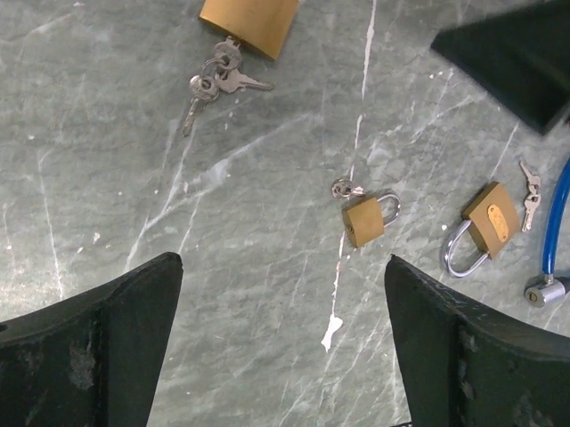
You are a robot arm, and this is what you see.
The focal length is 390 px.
Input: After releasing the small padlock at x=366, y=222, which way in the camera image should the wrist move to get to the thin key at x=533, y=199, right or left?
Output: Right.
Input: If the arm is centered on the brass padlock at x=489, y=213 and needs to be centered on the small padlock at x=366, y=222, does it move right or left in the camera view?
Output: Left.
Input: Is the thin key at x=533, y=199 neither right of the centre nor in the exact middle of the photo?
Output: No.
